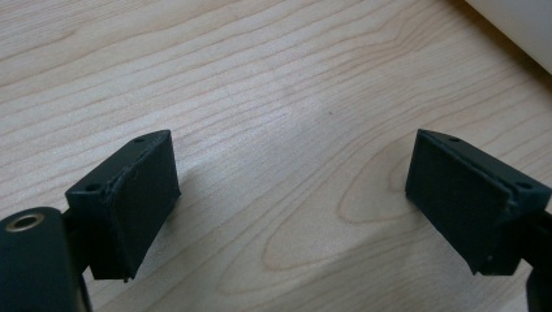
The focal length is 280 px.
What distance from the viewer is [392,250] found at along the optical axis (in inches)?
3.61

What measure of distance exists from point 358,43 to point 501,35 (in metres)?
0.069

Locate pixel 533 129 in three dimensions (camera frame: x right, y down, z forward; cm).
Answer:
(10.2, -1.1, 11.2)

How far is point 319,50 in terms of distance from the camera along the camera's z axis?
12.6 centimetres

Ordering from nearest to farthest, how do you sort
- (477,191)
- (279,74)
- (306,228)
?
(477,191) → (306,228) → (279,74)

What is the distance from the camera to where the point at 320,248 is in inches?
3.62

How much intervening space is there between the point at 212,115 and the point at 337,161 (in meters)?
0.052

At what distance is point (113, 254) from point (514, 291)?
115 millimetres

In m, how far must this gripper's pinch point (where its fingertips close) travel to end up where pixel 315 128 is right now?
0.013

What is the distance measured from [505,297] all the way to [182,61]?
0.144m

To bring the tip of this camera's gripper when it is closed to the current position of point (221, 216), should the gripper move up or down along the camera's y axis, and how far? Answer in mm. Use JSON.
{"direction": "down", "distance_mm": 25}

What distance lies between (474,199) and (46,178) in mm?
135

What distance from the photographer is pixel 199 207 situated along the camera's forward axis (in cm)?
9.8

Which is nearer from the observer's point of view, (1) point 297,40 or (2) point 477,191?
(2) point 477,191

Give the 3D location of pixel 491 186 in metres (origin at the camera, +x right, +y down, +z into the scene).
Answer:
(0.048, 0.007, 0.063)

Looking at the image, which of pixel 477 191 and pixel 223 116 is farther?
pixel 223 116

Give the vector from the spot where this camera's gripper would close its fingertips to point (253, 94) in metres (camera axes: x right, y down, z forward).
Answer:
(-0.014, -0.021, 0.008)

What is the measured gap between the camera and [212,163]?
4.10 inches

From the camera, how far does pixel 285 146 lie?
10.7 centimetres

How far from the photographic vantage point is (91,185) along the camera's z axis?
0.062m

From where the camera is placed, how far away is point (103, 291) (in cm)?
8.4

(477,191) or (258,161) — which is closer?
(477,191)

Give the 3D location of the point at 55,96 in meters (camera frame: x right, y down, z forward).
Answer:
(-0.090, -0.024, 0.115)

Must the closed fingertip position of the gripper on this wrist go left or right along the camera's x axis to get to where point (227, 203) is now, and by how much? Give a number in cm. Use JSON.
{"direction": "left", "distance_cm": 2.2}

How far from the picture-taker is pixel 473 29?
133 millimetres

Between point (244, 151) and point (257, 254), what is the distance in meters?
0.037

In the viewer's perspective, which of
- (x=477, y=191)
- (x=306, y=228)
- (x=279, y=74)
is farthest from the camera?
(x=279, y=74)
